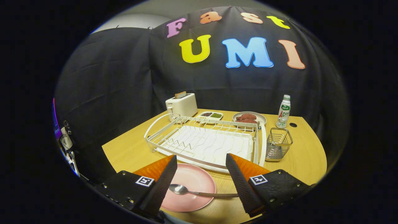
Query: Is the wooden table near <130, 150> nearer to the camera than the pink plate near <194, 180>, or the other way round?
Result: The pink plate.
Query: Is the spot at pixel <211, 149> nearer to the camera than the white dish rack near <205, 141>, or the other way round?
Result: The spot at pixel <211, 149>.
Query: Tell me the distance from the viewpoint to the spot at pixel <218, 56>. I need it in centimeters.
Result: 65.9cm.
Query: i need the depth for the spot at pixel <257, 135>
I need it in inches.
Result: 12.2in.
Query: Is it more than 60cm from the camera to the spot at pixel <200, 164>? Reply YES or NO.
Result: NO.
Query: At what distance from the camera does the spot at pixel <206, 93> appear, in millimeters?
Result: 827mm.
